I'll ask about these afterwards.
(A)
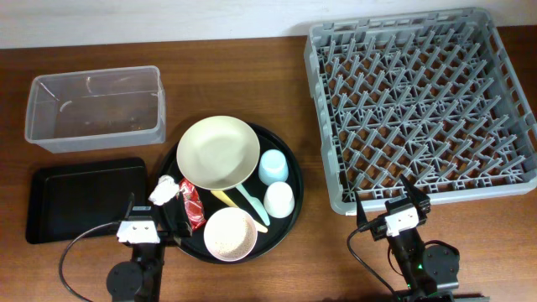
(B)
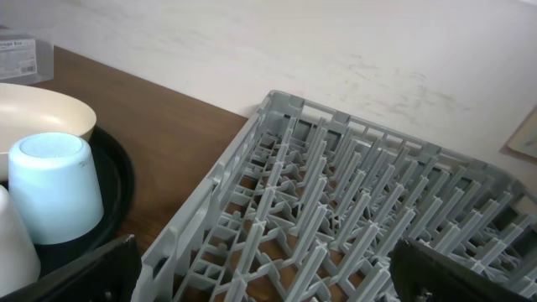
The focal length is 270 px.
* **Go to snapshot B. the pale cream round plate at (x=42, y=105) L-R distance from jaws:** 32.3 cm to the left.
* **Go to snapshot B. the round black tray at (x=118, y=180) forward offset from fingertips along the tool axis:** 22.3 cm.
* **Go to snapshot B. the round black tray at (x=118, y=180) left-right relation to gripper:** Left.
